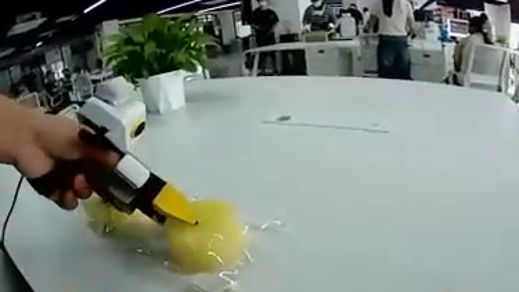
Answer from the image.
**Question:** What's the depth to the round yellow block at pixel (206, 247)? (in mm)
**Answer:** about 265 mm

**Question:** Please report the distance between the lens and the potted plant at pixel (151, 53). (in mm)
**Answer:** about 767 mm

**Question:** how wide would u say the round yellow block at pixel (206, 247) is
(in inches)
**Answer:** about 3.0 in

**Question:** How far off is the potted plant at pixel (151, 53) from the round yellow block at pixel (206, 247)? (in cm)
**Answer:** about 70.9 cm

